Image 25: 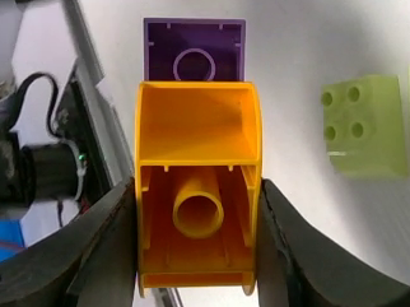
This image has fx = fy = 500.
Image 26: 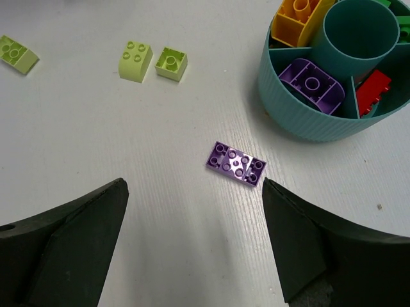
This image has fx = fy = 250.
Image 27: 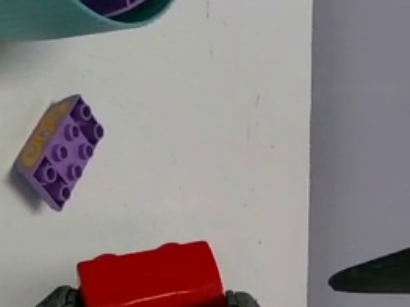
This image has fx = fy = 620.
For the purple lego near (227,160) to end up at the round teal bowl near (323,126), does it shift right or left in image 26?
right

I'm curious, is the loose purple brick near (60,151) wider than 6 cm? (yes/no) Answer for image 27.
no

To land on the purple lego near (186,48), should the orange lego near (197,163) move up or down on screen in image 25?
up

